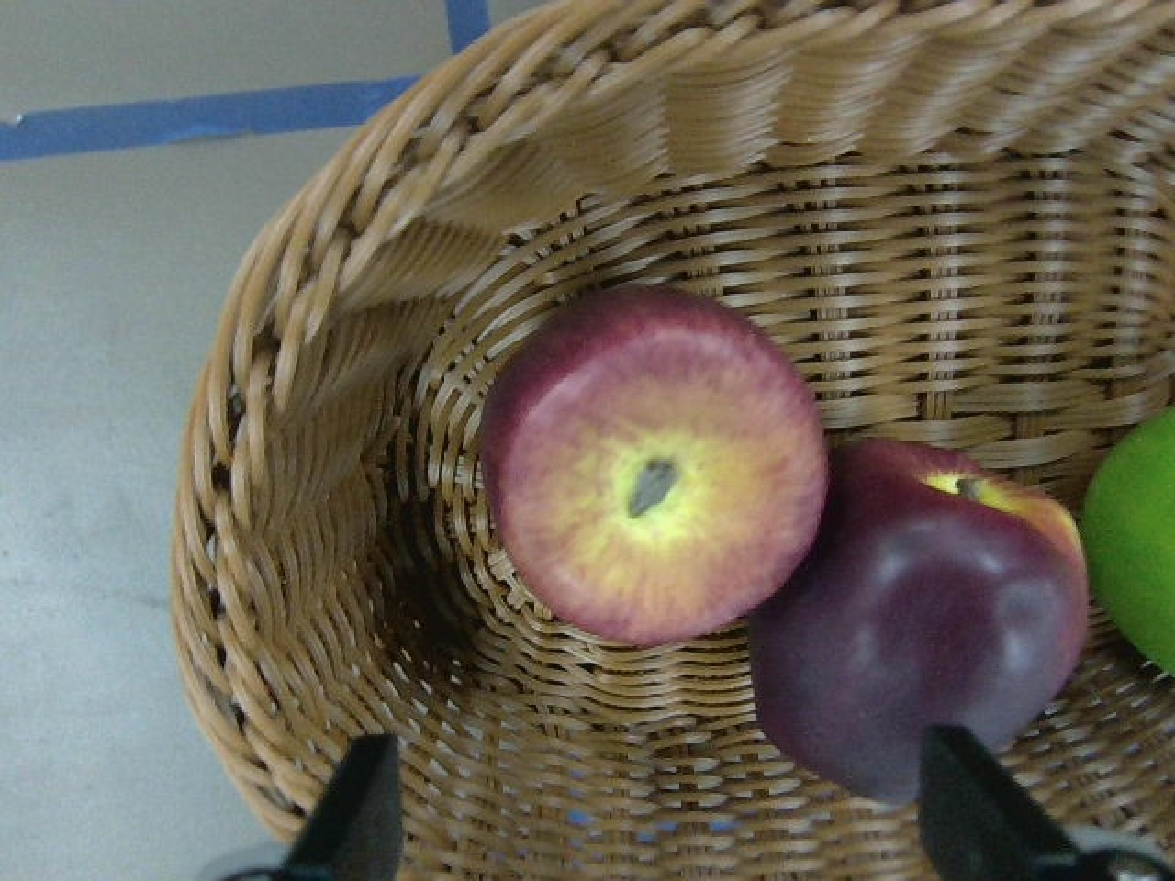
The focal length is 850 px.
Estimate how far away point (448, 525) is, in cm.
24.0
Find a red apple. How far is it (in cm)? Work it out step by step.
Pixel: (654, 457)
Endpoints: (530, 338), (770, 591)
Apparent size = sqrt((770 - 530)**2 + (591 - 338)**2) = 349 px
True size ~ 7.6 cm
Depth = focal length * true size / apparent size = 850 * 7.6 / 349 = 18.5 cm
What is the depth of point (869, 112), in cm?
20.3
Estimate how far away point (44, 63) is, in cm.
19.5
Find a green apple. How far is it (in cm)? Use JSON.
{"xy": [1128, 514], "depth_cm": 22.7}
